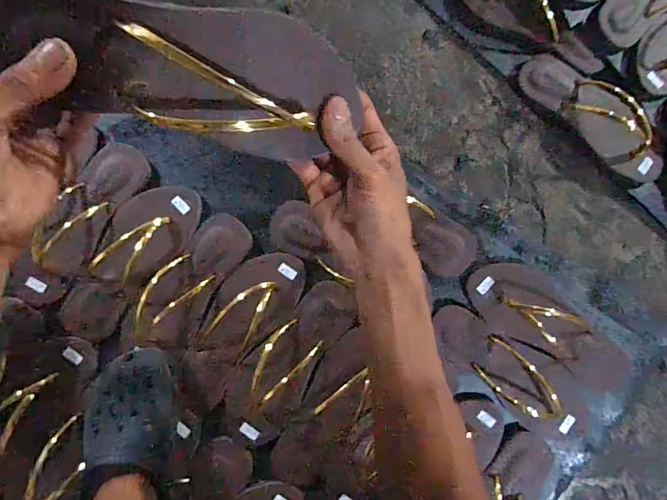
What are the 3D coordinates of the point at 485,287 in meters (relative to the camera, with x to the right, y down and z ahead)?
(0.205, 0.050, 0.534)

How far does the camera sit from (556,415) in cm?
51.9

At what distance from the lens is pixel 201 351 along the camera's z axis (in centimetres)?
54.2

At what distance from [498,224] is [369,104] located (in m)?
0.318

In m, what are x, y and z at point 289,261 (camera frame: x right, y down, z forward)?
(-0.058, 0.015, 0.545)

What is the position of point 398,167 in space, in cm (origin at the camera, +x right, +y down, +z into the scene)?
(5.3, -6.7, 32.2)

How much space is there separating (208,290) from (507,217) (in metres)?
0.426

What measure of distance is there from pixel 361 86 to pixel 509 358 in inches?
16.63

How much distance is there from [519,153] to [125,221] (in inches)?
21.60

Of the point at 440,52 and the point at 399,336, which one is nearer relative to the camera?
the point at 399,336

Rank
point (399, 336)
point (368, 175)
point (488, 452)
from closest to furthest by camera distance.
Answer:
point (368, 175) → point (399, 336) → point (488, 452)

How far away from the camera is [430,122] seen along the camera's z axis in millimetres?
560

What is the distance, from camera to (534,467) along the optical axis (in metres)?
0.537

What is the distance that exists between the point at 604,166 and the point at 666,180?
106 millimetres

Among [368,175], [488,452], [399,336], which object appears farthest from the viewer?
[488,452]

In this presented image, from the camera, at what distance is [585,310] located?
53.0cm

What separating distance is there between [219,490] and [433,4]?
2.374 feet

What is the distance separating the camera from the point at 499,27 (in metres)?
0.553

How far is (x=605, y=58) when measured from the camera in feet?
1.803

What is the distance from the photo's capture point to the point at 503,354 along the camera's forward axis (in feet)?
1.713

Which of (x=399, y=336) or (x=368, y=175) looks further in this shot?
(x=399, y=336)

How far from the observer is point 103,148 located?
1.741 feet
